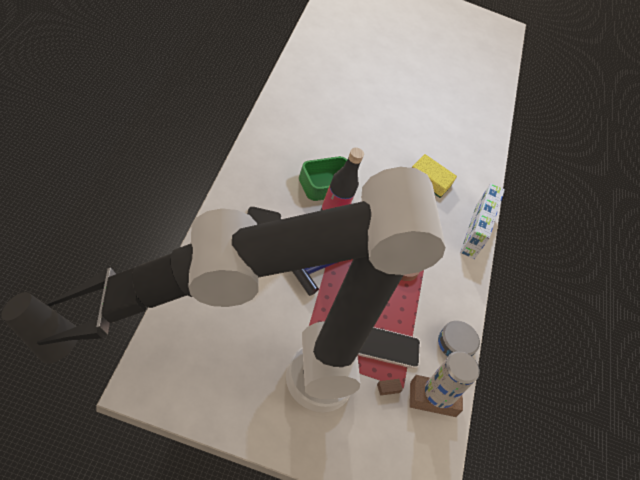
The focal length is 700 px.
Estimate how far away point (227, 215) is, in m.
1.049
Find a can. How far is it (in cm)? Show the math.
Location: (452, 379)
Edge pixels: (439, 367), (464, 391)
Size in the image = √((464 − 439)² + (391 − 367)²) = 35 px
True size ≈ 6.4 cm
Depth = focal length × true size / size in the image = 700 × 6.4 / 35 = 128.0 cm
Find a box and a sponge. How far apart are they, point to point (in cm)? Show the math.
Box: at (482, 221), depth ≈ 162.9 cm
Sponge: at (436, 174), depth ≈ 176.0 cm
Difference in the image plane ≈ 14.9 cm
Depth difference = 176.0 − 162.9 = 13.1 cm
Straight-line distance = √(difference in the image plane² + depth difference²) = √(14.9² + 13.1²) = 19.8 cm
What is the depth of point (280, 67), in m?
1.920
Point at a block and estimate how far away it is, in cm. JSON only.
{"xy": [389, 387], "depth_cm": 139.5}
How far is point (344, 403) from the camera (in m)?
1.359
